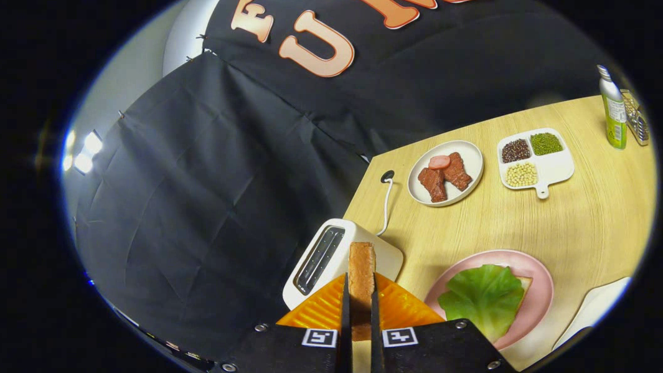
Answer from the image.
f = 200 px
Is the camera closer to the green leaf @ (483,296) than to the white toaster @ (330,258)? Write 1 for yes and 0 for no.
1
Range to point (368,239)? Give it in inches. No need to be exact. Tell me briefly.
Point (368,239) lies at roughly 13 inches from the camera.
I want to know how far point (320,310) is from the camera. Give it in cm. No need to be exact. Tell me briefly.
Point (320,310) sits 9 centimeters from the camera.
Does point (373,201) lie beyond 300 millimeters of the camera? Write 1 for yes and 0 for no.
1
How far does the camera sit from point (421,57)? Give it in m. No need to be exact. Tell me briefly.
Point (421,57) lies at roughly 0.45 meters from the camera.
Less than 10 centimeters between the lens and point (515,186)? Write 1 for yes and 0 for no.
0
